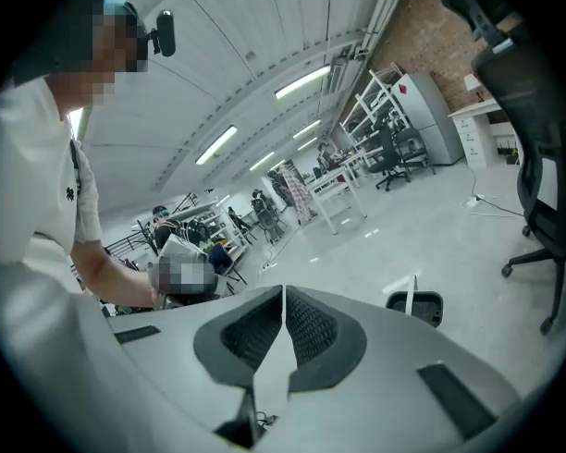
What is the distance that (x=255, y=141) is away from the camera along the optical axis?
12.024 feet

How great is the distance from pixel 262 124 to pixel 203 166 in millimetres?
2060

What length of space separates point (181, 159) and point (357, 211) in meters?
3.509

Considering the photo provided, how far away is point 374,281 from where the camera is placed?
90.9cm

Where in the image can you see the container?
(416, 308)

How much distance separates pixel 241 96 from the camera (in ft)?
5.814

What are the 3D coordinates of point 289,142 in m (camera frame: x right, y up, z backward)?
(0.210, 3.029, -4.558)

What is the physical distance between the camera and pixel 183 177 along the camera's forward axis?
329.2 cm

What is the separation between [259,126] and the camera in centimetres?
329.0

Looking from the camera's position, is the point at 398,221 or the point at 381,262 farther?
the point at 398,221

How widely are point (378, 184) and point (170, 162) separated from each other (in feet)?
14.026

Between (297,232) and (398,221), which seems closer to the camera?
(398,221)

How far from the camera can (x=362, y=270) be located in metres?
1.083

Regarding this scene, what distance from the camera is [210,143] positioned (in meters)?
2.500

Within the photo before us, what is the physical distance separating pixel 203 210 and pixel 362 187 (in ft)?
13.792

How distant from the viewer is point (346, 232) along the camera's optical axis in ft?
5.887

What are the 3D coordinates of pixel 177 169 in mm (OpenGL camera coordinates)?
(-2314, 1215, -2480)

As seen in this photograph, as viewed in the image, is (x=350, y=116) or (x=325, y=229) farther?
(x=350, y=116)
